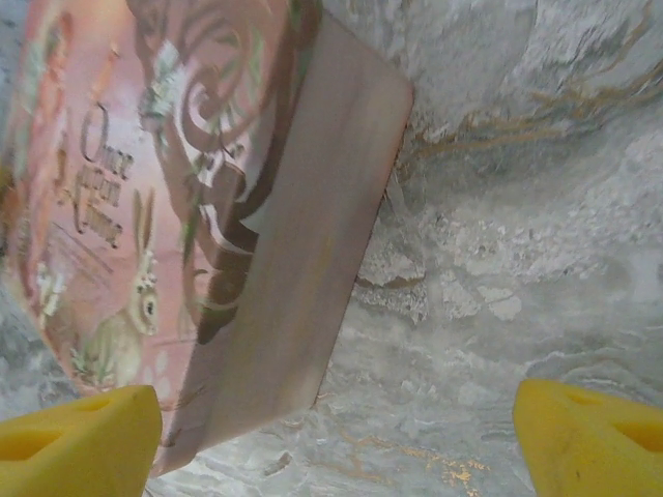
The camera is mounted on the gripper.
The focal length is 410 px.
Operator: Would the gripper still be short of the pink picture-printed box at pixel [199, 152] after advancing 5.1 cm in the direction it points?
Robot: Yes.
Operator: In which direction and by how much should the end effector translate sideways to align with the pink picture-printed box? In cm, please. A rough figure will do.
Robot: Left: 5 cm.
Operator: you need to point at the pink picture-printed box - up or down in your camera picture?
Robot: Up.
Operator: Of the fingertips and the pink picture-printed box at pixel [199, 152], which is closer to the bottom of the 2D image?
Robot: The fingertips.
